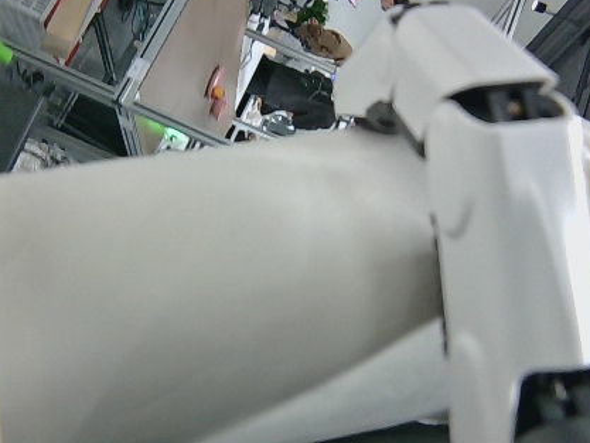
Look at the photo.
Prompt: Can you tell if point (x=395, y=353) is more than 7cm away from the camera? Answer in JSON.
Response: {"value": true}

Prompt: How far away from the viewer does point (x=412, y=67) sit in cm? Answer in JSON.
Response: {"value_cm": 9.0}

Prompt: How far does the camera sit from point (x=163, y=245) in cm? Answer in JSON.
Response: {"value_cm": 9.2}

Prompt: please estimate depth for point (x=229, y=423)
Report lengths in cm. Answer in JSON.
Response: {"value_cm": 9.6}

Prompt: So how far away from us is point (x=77, y=200) in this picture in cm? Answer in JSON.
Response: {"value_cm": 9.5}

Prompt: what depth is point (x=348, y=142) at
Report lengths in cm. Answer in JSON.
Response: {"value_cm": 11.1}

